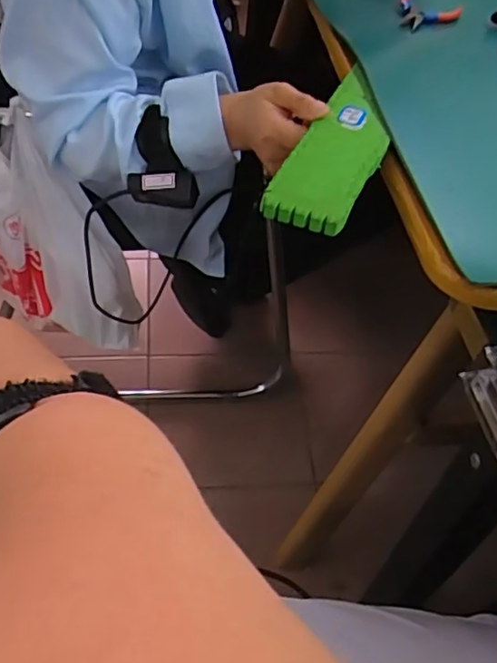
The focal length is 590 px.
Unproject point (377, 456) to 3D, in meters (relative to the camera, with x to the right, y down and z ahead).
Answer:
(0.157, 0.152, 0.721)

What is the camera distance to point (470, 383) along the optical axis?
0.399m

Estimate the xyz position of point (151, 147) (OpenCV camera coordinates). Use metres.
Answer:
(-0.102, -0.195, 0.612)

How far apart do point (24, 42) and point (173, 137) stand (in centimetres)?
18.1

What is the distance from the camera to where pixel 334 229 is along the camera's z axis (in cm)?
40.4

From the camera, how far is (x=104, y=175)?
2.165 ft

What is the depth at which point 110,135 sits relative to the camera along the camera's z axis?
0.604 metres

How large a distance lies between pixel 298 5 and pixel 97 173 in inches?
27.34

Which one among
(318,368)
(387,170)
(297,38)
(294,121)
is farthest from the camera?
(318,368)

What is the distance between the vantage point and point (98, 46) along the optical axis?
59.8 cm

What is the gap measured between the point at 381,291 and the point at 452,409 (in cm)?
52.9

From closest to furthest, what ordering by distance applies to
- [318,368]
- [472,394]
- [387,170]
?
[472,394] → [387,170] → [318,368]

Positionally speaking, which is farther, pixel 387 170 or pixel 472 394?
pixel 387 170

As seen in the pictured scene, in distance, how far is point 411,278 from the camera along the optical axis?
1159 millimetres

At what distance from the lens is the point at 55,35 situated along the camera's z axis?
1.883 feet

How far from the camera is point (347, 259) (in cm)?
118.5

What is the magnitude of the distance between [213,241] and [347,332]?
484 mm

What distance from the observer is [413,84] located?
29.98 inches

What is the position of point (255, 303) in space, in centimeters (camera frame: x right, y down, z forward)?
(1.6, -6.7, 138.0)

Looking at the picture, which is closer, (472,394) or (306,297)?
(472,394)

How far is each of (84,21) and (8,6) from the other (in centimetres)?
9.4

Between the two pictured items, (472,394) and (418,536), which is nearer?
(472,394)

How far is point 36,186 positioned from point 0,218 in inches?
2.82
